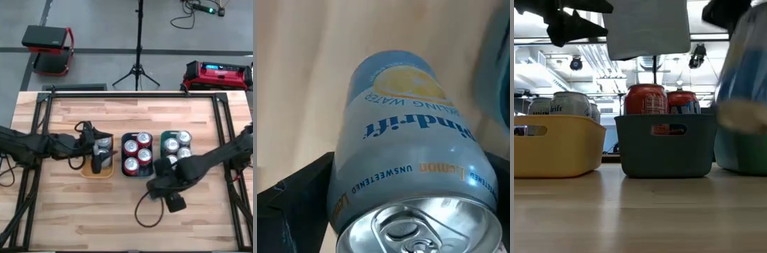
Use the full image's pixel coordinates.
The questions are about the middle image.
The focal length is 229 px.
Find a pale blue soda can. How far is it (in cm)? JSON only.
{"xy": [409, 151], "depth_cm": 7.4}
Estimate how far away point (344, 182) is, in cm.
7.6
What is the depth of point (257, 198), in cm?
6.4
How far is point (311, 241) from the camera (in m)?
0.076
